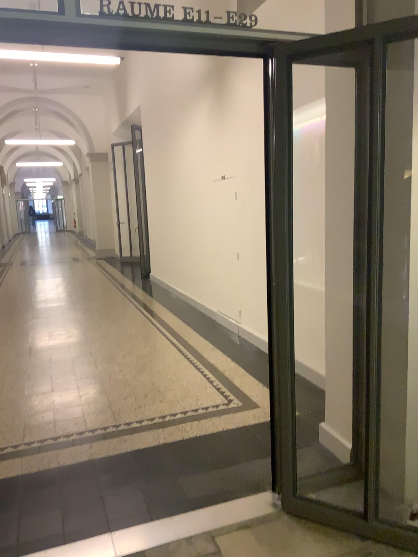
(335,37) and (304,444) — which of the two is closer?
(335,37)

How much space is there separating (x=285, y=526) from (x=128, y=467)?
939mm

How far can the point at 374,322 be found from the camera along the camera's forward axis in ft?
6.22

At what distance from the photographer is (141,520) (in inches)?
86.1

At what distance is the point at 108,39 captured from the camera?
1.78 meters

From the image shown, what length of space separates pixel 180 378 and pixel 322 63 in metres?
2.75

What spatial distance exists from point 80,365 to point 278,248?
9.59 feet

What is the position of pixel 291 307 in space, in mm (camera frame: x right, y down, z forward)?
(384, 158, 2123)

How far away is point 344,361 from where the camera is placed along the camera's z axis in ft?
6.49

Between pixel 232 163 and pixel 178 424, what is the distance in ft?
9.22

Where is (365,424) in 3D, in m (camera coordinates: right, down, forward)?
(0.67, 0.65, 1.97)

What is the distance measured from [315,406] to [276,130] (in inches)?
72.5

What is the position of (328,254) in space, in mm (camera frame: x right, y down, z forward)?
(503, -74, 1931)

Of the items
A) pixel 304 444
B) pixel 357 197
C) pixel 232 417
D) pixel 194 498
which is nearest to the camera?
pixel 357 197

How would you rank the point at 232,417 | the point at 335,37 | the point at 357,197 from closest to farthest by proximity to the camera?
the point at 357,197 → the point at 335,37 → the point at 232,417

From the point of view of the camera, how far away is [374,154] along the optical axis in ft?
6.06

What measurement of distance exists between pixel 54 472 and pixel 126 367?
168 centimetres

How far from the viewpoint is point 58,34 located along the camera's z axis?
1727 millimetres

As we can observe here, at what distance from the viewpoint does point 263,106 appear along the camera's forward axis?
2.01 meters

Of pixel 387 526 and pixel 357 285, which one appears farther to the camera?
pixel 387 526

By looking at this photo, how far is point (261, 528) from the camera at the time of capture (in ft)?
6.99

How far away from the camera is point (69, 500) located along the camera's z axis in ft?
7.68
